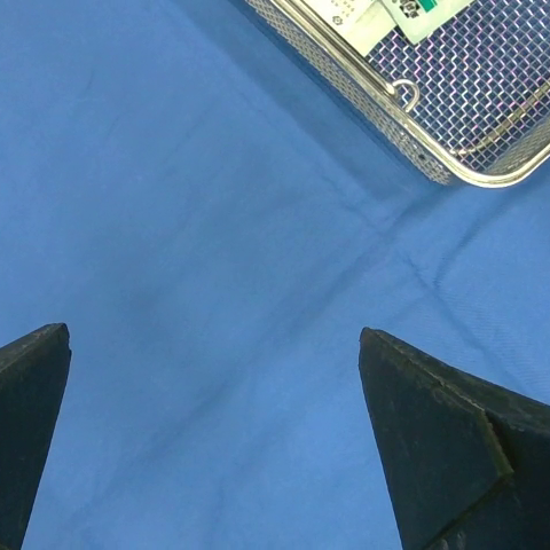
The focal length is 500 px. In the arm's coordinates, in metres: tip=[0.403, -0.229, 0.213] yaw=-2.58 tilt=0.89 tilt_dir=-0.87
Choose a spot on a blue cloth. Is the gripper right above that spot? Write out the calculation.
Blue cloth: pixel (87, 166)
Spot straight below the gripper: (264, 306)
Offset right in the image ≈ -0.124 m
Offset up in the image ≈ 0.097 m
Image right, in the arm's axes = (cos(yaw), sin(yaw)) = (cos(-2.58), sin(-2.58)) = (-0.846, -0.533)
Image up, in the arm's axes = (-sin(yaw), cos(yaw)) = (0.533, -0.846)
Move = offset right * image right + offset up * image up = -0.124 * (-0.846, -0.533) + 0.097 * (0.533, -0.846) = (0.157, -0.016) m
Goal = tip + move = (0.403, -0.229) + (0.157, -0.016) = (0.560, -0.245) m
Length of the move = sqrt(0.157^2 + (-0.016)^2) = 0.158 m
Lined up (within 0.02 m)? 0.158 >= 0.02, so no
